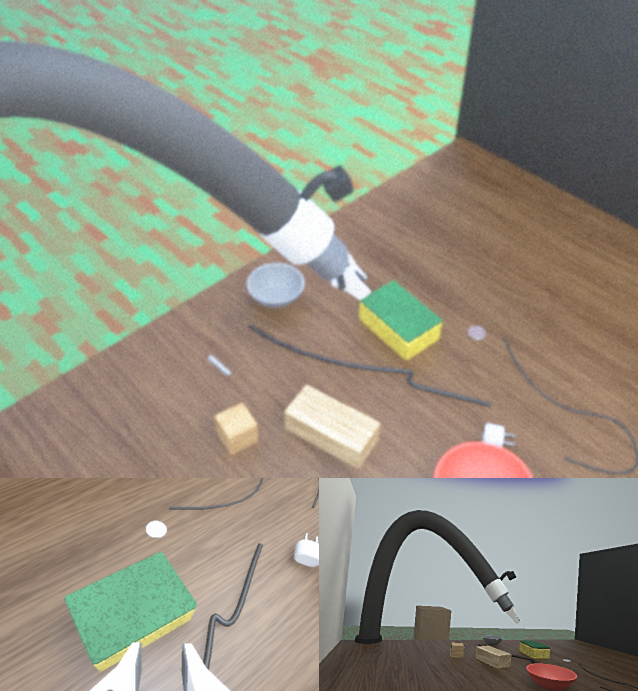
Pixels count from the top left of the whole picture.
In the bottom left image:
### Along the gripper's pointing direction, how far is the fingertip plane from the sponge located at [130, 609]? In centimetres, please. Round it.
9cm

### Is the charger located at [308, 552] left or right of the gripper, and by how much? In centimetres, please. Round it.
Right 17cm

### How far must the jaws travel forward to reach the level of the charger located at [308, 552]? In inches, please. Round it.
6in

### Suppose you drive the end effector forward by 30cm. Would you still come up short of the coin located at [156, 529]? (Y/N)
N

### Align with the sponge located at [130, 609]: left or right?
Left

